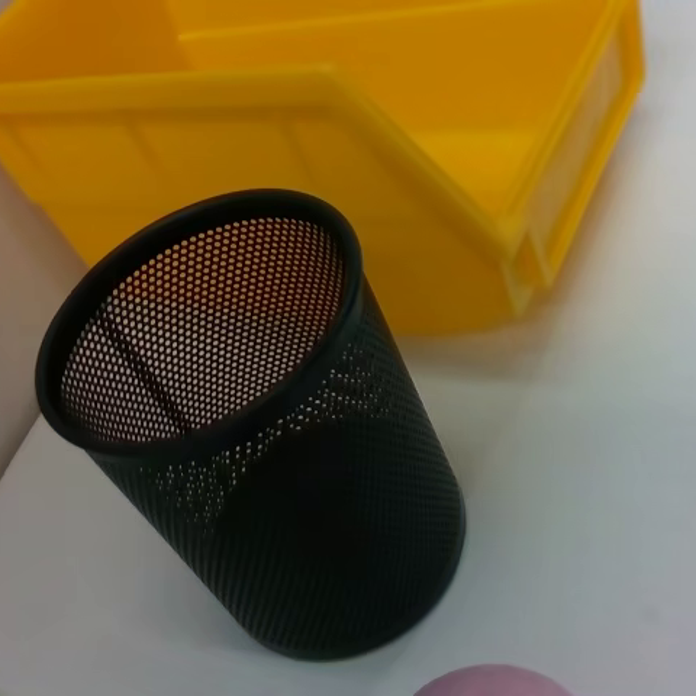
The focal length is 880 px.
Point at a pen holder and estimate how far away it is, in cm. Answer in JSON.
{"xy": [268, 435], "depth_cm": 18.3}
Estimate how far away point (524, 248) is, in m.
0.253
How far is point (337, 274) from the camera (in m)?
0.221
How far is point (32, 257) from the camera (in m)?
0.376
